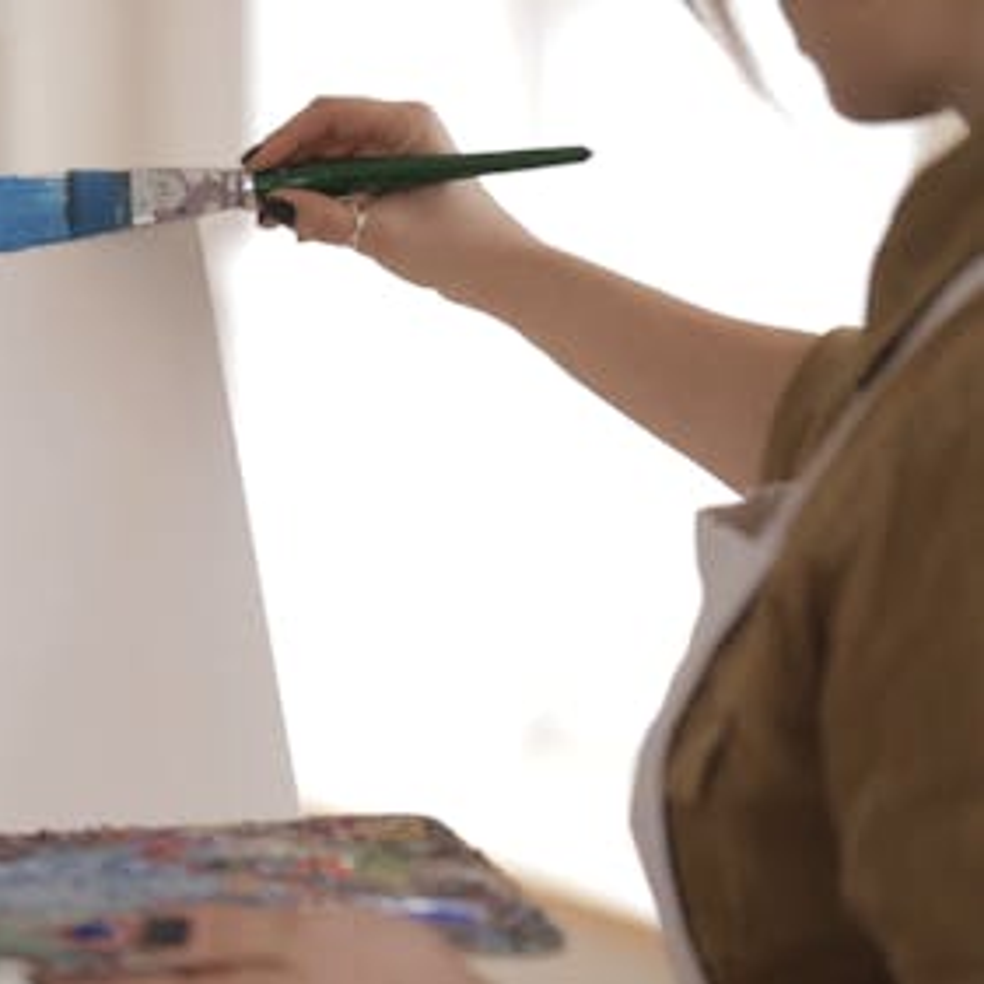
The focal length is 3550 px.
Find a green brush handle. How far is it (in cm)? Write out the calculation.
Position in the image: (407, 169)
Edge pixels: (257, 183), (586, 155)
Span in pixels = √((586 - 257)² + (183 - 155)²) = 330 px
Real span ≈ 15.8 cm
Depth = focal length · real span / span in pixels = 3550 · 15.8 / 330 = 170.0 cm
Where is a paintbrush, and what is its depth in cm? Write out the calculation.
Position in the image: (257, 183)
Edge pixels: (68, 204), (586, 155)
Span in pixels = √((586 - 68)² + (204 - 155)²) = 520 px
Real span ≈ 24.8 cm
Depth = focal length · real span / span in pixels = 3550 · 24.8 / 520 = 169.3 cm
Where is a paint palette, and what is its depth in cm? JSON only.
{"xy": [47, 901], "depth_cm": 135.7}
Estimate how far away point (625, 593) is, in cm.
211.9
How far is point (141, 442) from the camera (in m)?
1.712
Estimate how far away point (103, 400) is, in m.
1.704
